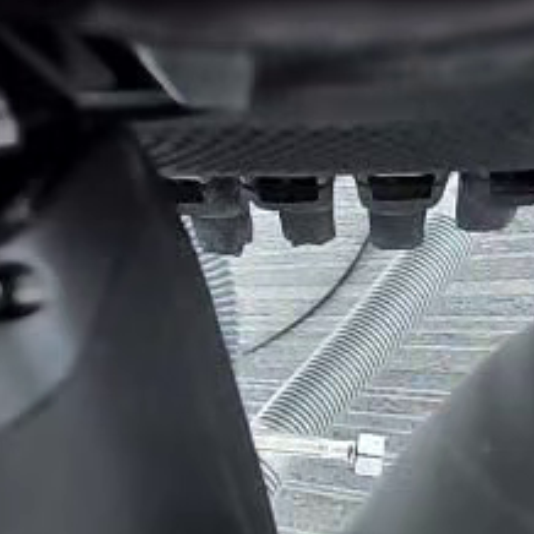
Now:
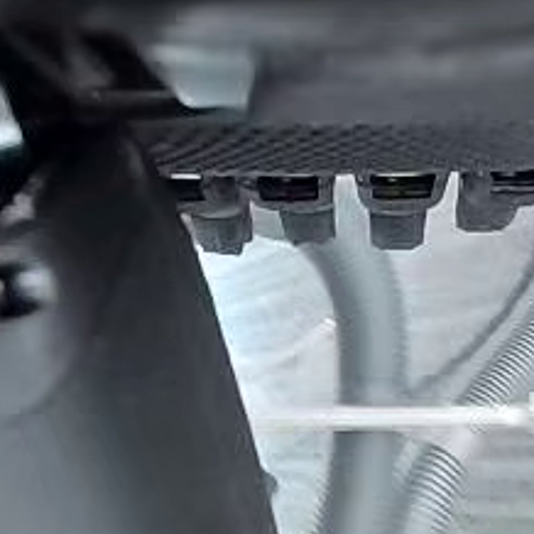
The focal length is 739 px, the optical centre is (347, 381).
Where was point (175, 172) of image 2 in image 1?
on the gripper
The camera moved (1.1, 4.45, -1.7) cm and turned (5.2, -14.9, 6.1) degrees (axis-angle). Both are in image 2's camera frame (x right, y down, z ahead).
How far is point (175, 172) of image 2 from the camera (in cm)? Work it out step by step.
In image 1: it moves with the camera, so can't triangulate
Depth ≈ 8.7 cm
